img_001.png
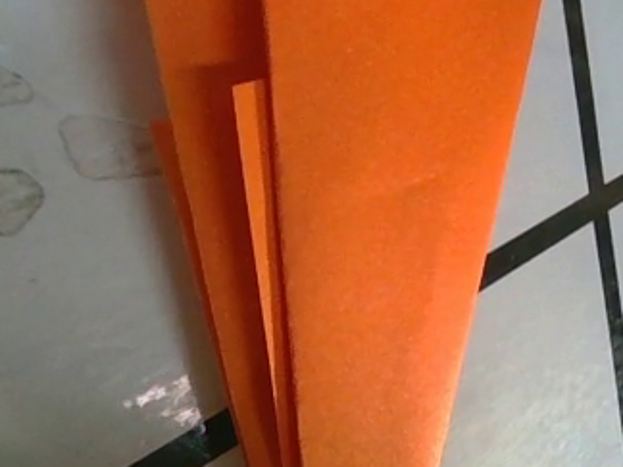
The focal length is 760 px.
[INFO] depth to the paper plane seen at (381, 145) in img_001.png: 7 cm
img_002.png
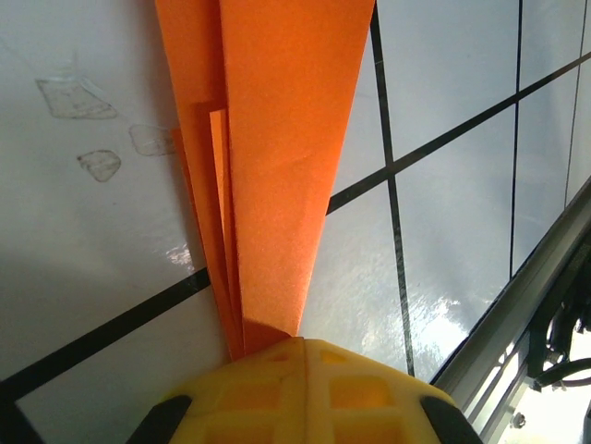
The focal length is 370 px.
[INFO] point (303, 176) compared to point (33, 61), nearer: Point (33, 61)
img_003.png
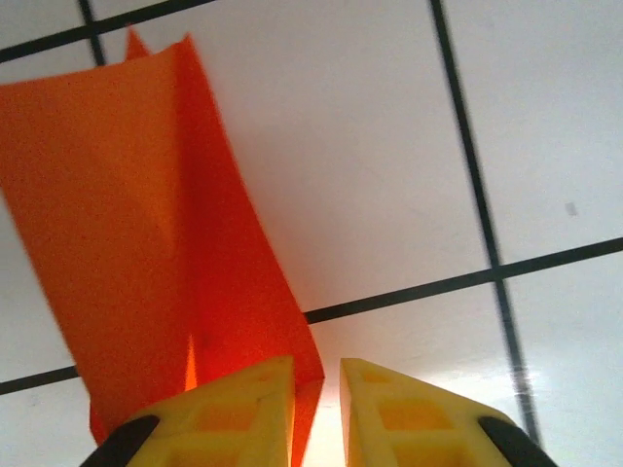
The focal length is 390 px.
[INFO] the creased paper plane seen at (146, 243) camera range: 11 cm
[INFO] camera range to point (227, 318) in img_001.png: 7 cm
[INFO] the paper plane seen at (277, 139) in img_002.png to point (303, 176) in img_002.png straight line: 1 cm
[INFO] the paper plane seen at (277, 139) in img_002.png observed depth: 7 cm
